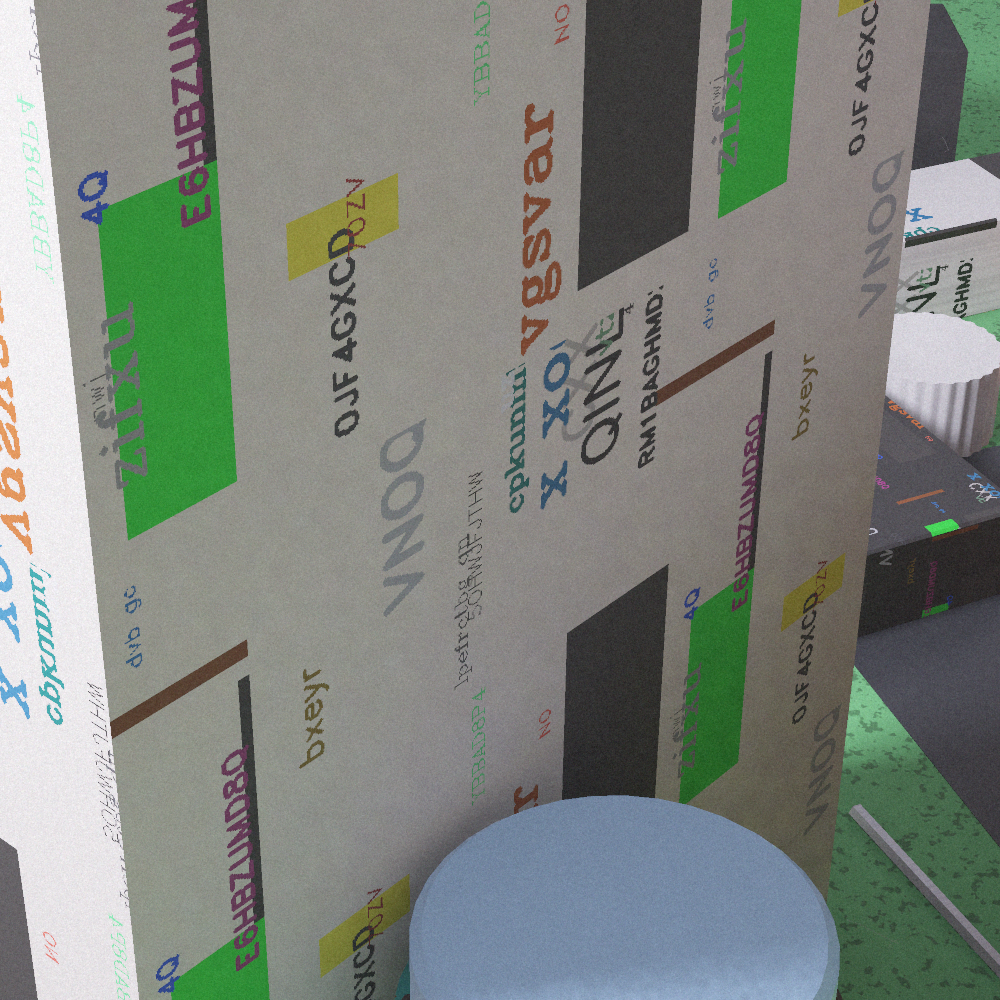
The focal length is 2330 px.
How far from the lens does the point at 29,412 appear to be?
302 millimetres

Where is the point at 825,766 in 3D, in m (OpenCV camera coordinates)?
(0.071, 0.058, 0.510)

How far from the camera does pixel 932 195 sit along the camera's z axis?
0.776m

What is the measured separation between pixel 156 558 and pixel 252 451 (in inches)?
0.80

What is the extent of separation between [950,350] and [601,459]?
0.336m

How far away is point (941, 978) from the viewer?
52.1 cm

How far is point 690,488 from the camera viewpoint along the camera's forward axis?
1.375 feet

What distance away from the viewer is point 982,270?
2.530 ft

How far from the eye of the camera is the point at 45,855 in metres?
0.352

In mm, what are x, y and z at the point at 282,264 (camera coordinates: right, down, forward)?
(-29, -32, 313)

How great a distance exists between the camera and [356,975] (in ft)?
1.295

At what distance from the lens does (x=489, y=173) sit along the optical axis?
34.0cm

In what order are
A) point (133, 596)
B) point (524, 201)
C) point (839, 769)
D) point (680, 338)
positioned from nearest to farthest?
1. point (133, 596)
2. point (524, 201)
3. point (680, 338)
4. point (839, 769)

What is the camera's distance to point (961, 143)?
2.941 ft

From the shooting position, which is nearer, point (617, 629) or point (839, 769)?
point (617, 629)

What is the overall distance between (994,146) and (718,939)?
0.580m

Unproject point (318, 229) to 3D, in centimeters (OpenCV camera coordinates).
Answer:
(-2.5, -3.7, 31.6)

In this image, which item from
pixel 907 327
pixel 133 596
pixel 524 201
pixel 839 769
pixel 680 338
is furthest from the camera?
pixel 907 327

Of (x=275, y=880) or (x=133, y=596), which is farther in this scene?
(x=275, y=880)

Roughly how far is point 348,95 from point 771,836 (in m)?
0.242

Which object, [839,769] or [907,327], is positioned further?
[907,327]

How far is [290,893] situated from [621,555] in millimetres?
85

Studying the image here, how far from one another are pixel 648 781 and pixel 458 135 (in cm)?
16.2
